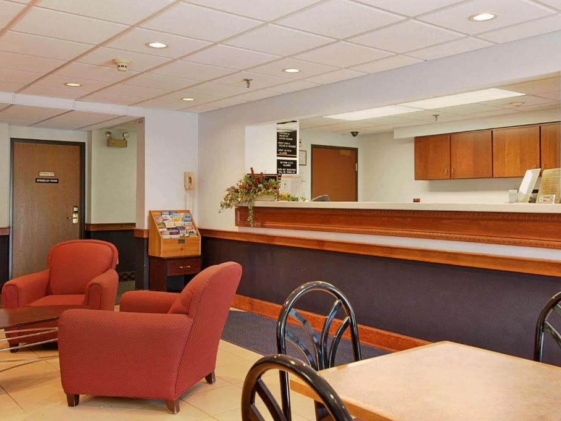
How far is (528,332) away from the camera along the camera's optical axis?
3.96 m

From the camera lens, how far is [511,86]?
17.7 feet

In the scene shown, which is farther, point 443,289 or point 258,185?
point 258,185

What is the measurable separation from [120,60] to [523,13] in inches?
122

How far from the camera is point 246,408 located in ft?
4.75

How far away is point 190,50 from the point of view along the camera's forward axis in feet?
14.5

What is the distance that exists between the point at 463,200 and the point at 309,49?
4.60 meters

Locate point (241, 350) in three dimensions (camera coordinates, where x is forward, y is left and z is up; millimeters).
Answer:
(5042, 347, -1261)

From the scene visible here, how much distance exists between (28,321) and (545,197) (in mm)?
3761

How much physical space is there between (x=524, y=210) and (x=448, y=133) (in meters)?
4.16

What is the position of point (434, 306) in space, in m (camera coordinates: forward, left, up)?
(4.61, -1.27, -0.80)

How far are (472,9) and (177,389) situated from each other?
2997 mm

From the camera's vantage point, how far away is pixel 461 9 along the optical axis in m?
3.42

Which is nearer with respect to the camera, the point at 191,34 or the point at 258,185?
the point at 191,34

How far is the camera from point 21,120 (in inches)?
304

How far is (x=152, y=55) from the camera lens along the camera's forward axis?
4.59 metres

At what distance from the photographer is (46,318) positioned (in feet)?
13.3

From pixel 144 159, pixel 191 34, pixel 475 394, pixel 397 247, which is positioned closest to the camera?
pixel 475 394

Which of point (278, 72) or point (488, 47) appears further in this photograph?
point (278, 72)

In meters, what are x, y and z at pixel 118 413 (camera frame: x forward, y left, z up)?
(3.58, 1.03, -1.29)

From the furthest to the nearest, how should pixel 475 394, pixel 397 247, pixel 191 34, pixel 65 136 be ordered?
1. pixel 65 136
2. pixel 397 247
3. pixel 191 34
4. pixel 475 394

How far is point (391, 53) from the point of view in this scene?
441 centimetres

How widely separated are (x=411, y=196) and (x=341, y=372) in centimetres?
724
